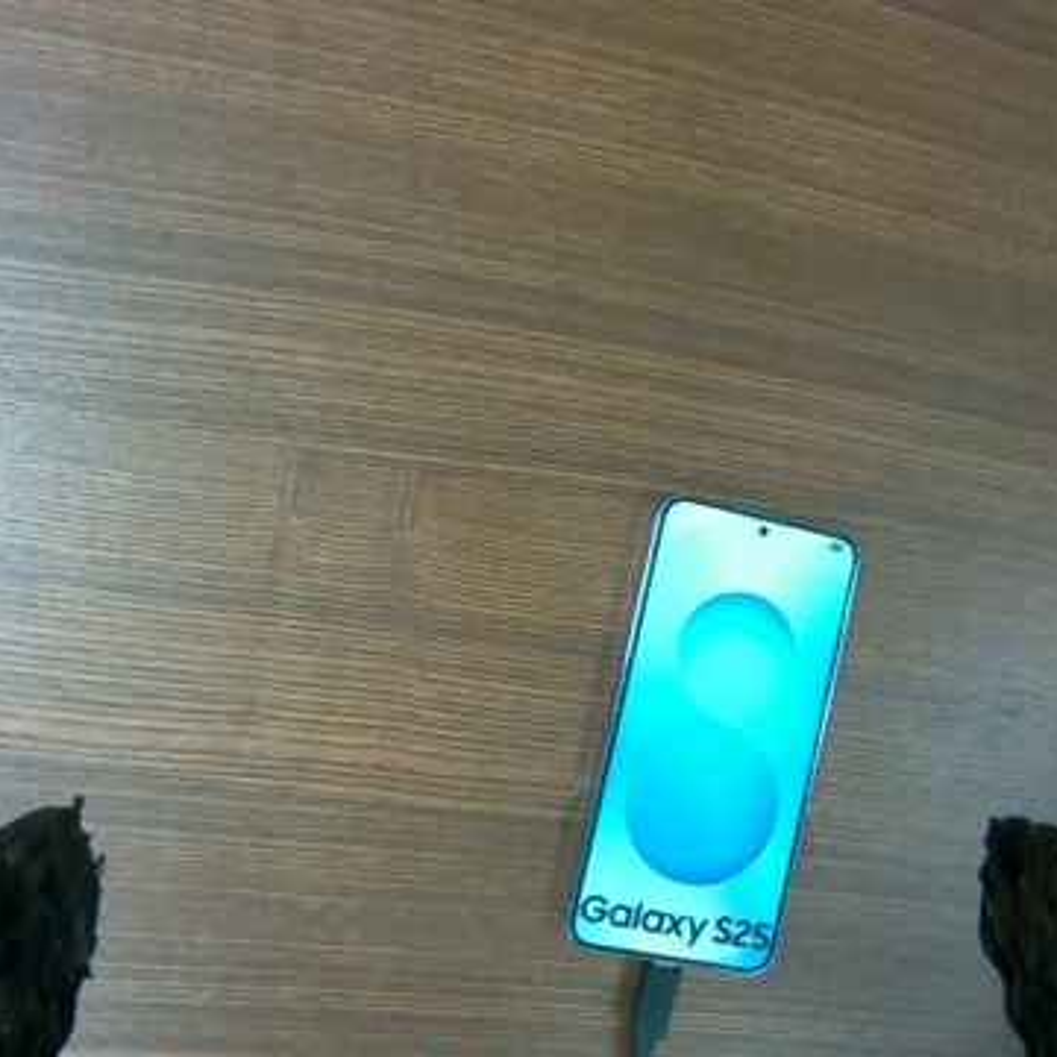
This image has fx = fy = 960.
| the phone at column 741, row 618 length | 0.145 m |
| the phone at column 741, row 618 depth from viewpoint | 0.310 m |
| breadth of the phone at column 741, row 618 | 0.069 m |
